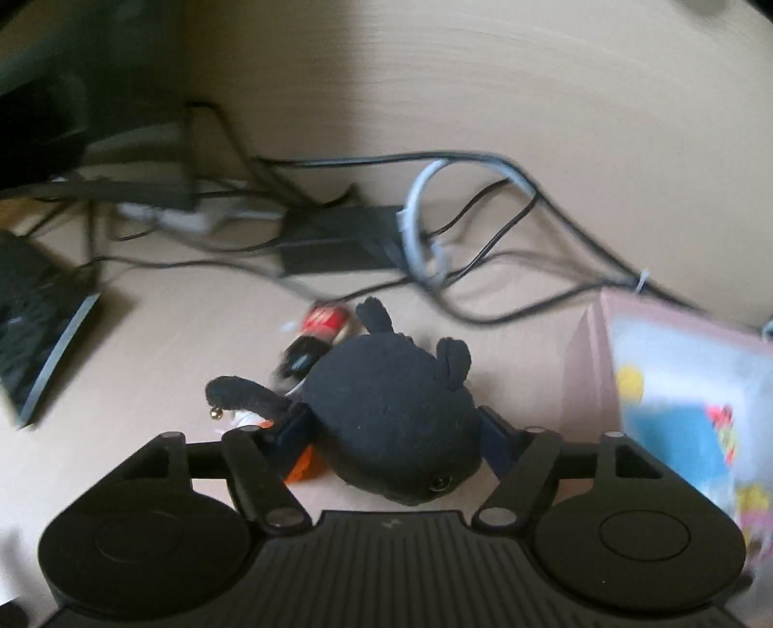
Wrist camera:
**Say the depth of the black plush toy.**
About 11.0 cm

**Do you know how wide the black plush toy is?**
About 6.4 cm

